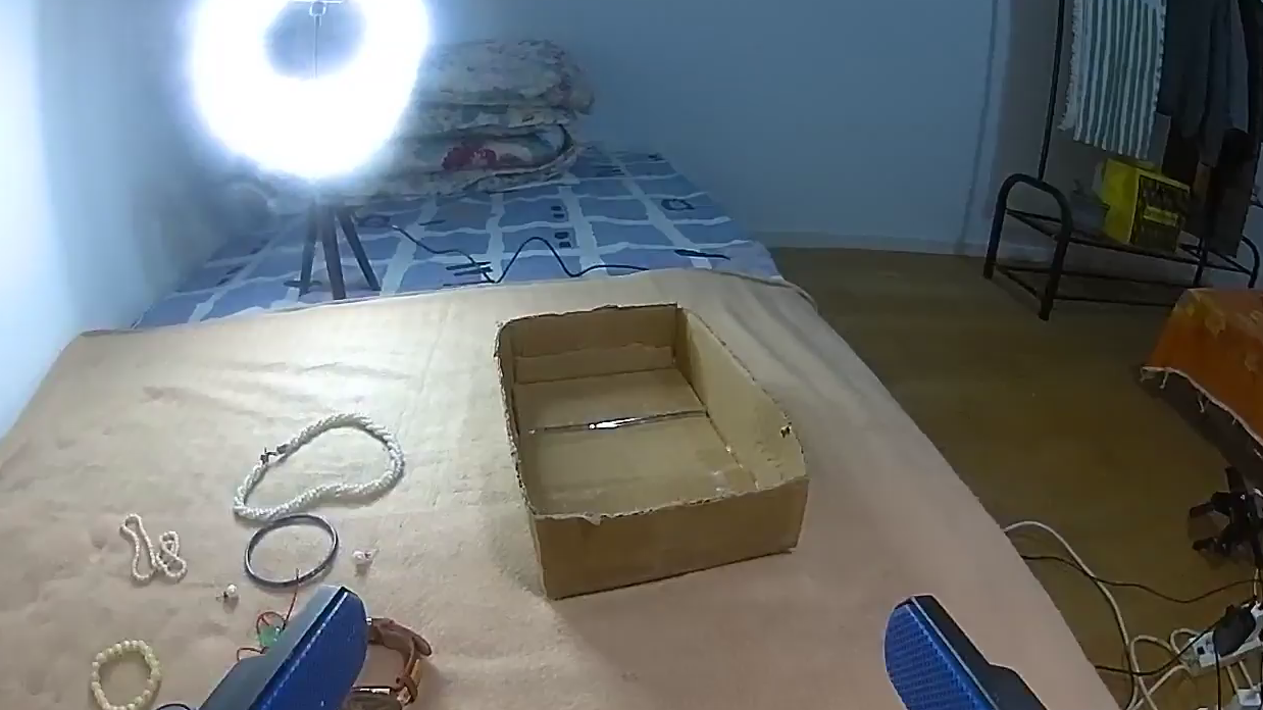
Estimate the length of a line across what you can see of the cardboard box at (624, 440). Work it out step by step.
Physical span ≈ 19.2 cm
Edges: (516, 463), (778, 408)
Span in the image = √((778 − 516)² + (463 − 408)²) = 268 px
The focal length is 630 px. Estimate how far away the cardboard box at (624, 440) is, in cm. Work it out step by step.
Distance from the camera = focal length × physical span / span in the image = 630 × 19.2 / 268 = 45.1 cm
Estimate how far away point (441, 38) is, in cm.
145.5
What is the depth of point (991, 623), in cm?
32.9
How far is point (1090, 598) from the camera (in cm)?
70.8
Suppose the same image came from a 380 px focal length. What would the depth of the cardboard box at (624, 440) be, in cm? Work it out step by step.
Distance from the camera = focal length × physical span / span in the image = 380 × 19.2 / 268 = 27.2 cm
